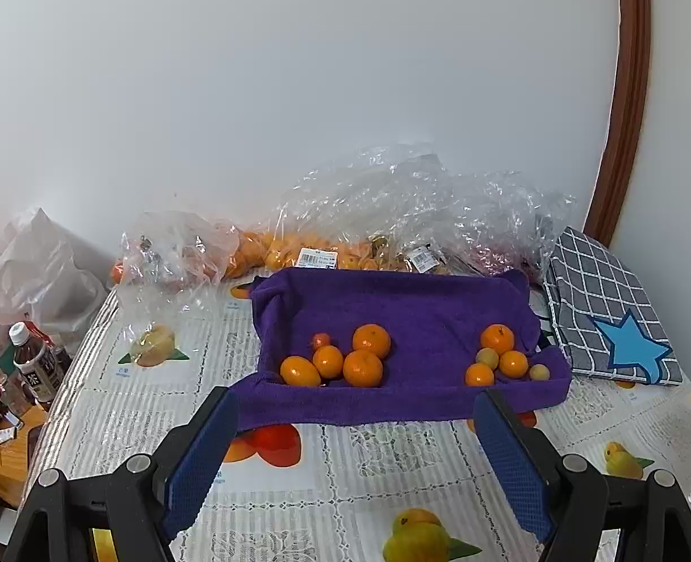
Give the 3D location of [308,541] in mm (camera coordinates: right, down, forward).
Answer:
(-30, 194, 207)

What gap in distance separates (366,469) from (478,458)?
10.7 cm

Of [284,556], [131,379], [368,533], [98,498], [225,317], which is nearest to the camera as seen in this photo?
[98,498]

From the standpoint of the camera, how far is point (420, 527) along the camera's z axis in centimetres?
22.0

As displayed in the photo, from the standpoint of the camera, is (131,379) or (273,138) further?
(273,138)

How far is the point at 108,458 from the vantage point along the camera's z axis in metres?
0.238

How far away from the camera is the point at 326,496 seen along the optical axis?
24.4 centimetres

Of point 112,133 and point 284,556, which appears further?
point 112,133

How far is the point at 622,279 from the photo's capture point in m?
0.495

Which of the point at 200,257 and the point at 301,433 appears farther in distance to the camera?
the point at 200,257

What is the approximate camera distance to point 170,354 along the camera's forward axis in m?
0.361

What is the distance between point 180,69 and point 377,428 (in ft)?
1.891

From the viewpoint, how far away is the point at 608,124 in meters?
0.566

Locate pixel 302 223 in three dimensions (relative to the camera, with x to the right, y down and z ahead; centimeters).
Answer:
(-6.7, -8.9, 53.7)

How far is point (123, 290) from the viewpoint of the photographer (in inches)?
14.07

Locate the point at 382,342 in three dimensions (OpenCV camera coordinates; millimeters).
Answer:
(39, 66, 369)

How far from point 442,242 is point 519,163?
26.8 cm

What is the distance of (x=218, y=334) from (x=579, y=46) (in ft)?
2.758

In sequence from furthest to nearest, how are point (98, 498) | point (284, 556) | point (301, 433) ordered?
1. point (301, 433)
2. point (284, 556)
3. point (98, 498)

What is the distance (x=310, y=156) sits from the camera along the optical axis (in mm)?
551

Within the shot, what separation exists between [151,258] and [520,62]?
0.696 m

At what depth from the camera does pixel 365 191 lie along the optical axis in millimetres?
549

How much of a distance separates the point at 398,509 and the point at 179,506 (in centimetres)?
23.2
